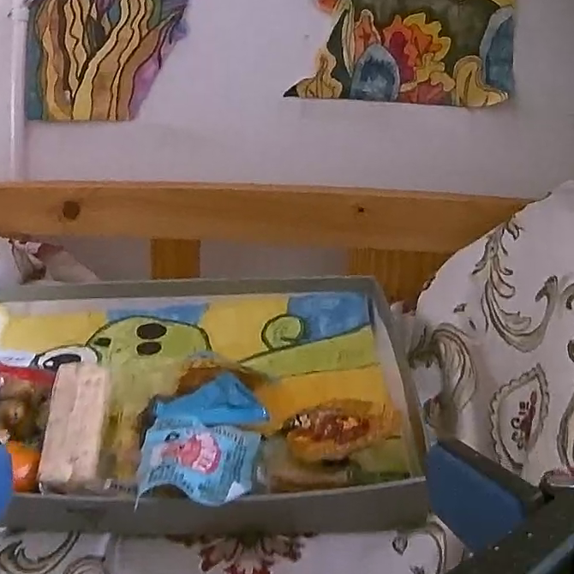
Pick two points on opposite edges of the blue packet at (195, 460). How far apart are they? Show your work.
Actual size ≈ 6.1 cm
Opposite edges: (142, 453), (254, 469)
Apparent size = √((254 − 142)² + (469 − 453)²) = 113 px
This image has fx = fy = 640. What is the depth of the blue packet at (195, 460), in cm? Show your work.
Depth = focal length × actual size / apparent size = 640 × 6.1 / 113 = 34.5 cm
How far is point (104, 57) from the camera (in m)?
0.65
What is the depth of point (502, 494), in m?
0.09
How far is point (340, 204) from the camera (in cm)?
57.6
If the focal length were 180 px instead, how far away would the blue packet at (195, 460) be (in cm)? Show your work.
Depth = focal length × actual size / apparent size = 180 × 6.1 / 113 = 9.7 cm
